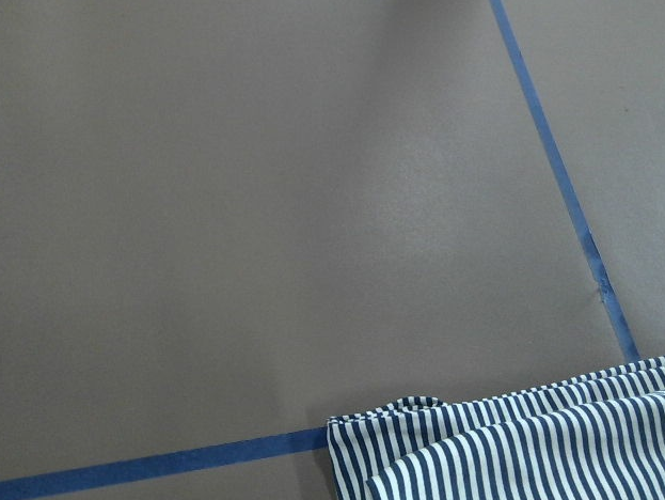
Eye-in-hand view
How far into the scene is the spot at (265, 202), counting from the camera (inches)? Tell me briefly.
The camera is separated from the spot at (265, 202) by 11.7 in.

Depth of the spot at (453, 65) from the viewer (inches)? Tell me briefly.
From the viewpoint of this photo, the spot at (453, 65) is 14.0 in away.

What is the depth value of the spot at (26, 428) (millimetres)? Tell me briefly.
The spot at (26, 428) lies at roughly 235 mm from the camera.

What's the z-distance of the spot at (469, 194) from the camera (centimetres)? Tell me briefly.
From where the picture was taken, the spot at (469, 194) is about 31.7 cm away.

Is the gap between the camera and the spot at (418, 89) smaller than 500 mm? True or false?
true

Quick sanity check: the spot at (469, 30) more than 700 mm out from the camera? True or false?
false

